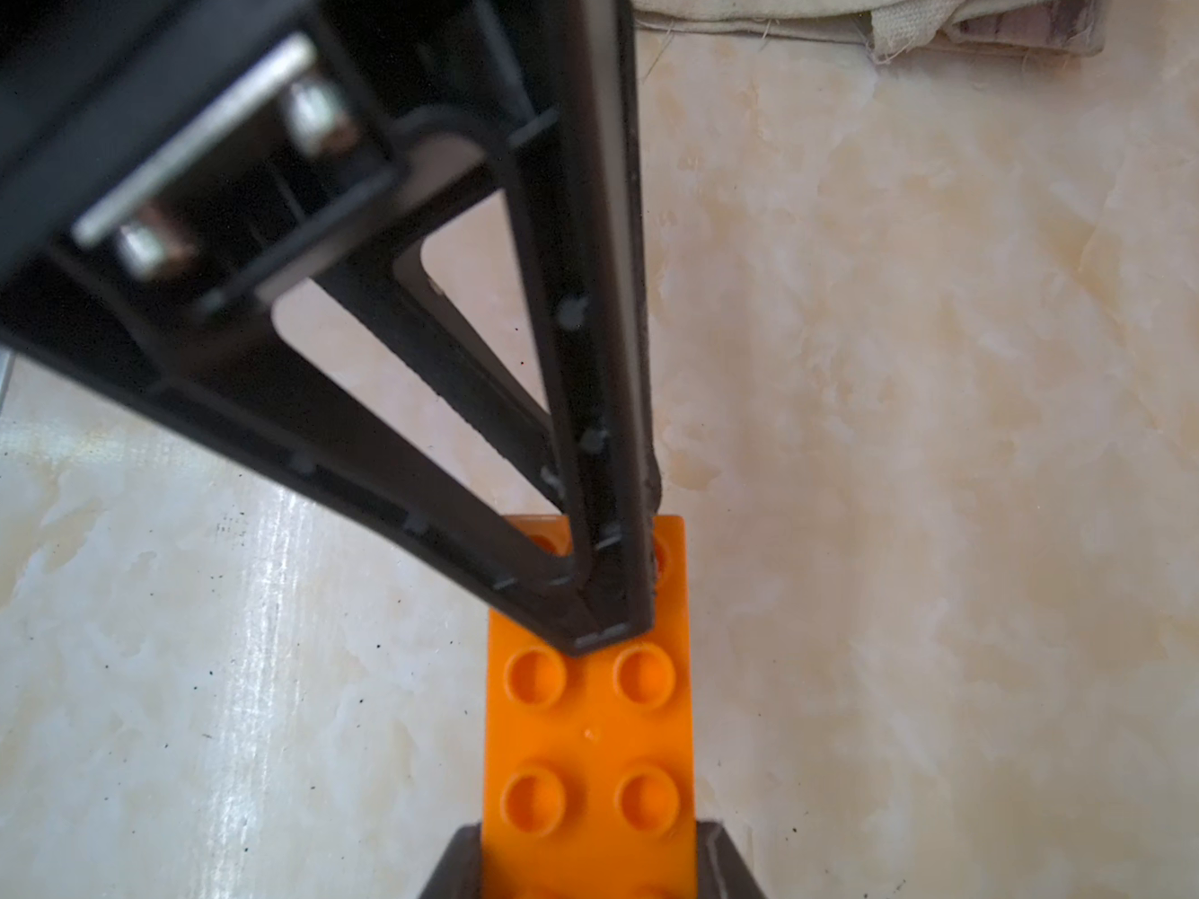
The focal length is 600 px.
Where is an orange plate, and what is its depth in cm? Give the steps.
Location: (586, 813)
Edge pixels: (486, 752), (692, 750)
Apparent size = sqrt((692 - 486)^2 + (752 - 750)^2) = 206 px
Physical size ≈ 3.0 cm
Depth = focal length * physical size / apparent size = 600 * 3.0 / 206 = 8.7 cm
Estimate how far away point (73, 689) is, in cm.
21.8
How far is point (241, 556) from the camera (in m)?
0.23
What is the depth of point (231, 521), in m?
0.23
